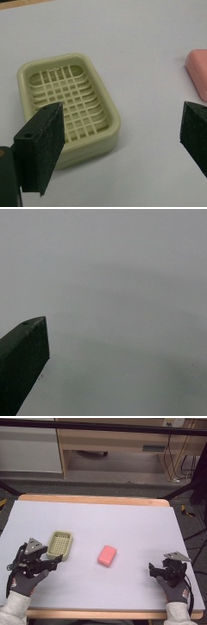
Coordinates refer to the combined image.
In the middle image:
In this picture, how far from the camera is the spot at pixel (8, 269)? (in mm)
Roughly 157 millimeters.

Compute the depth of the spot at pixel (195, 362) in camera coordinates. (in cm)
Roughly 11.6 centimeters.

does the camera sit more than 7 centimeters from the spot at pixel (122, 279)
Yes.

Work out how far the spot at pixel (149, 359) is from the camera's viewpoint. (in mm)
Roughly 117 millimeters.

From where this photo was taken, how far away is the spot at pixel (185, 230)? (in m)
Roughly 0.181 meters.

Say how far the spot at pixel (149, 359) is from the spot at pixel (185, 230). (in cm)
Roughly 13.8 centimeters.

